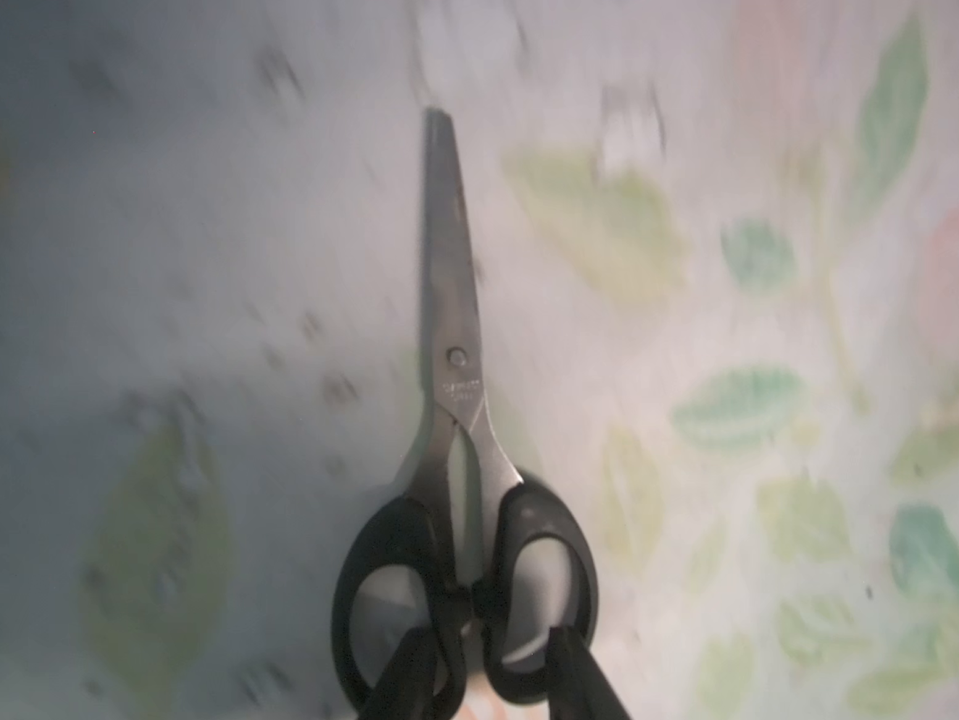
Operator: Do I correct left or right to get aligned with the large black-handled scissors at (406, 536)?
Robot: It's left for the large black-handled scissors at (406, 536).
